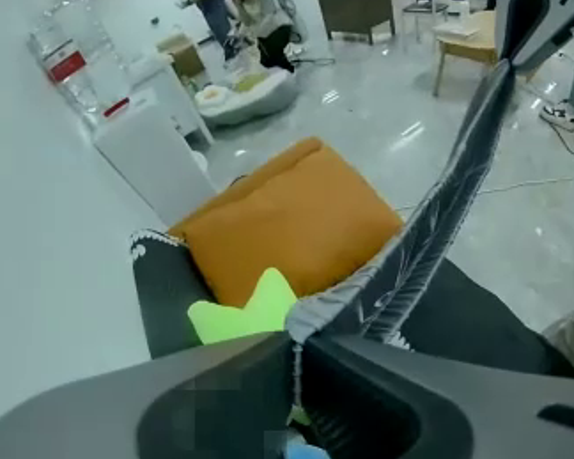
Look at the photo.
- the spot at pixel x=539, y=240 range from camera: 96.6 cm
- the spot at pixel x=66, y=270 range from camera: 42.8 cm
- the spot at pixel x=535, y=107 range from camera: 134.6 cm
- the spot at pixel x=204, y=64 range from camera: 398.6 cm
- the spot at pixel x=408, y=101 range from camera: 180.3 cm
